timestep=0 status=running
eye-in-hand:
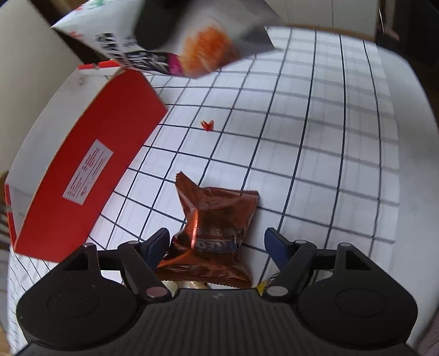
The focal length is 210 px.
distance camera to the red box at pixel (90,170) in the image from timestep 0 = 0.21 m
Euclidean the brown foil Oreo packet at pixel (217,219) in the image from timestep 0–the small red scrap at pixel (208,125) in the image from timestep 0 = 0.14 m
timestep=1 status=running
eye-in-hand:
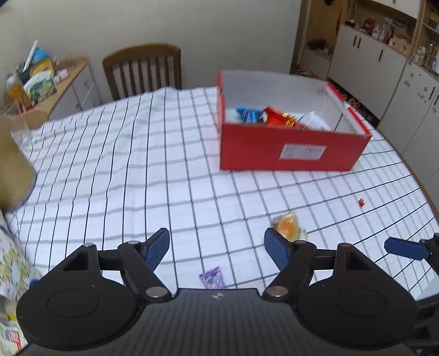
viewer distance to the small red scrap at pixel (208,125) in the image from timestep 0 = 0.24 m
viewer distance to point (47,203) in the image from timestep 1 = 0.31 m
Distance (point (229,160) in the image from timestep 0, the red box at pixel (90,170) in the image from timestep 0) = 0.16 m
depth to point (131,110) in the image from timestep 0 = 0.23 m
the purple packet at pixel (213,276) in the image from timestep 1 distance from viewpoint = 0.25 m
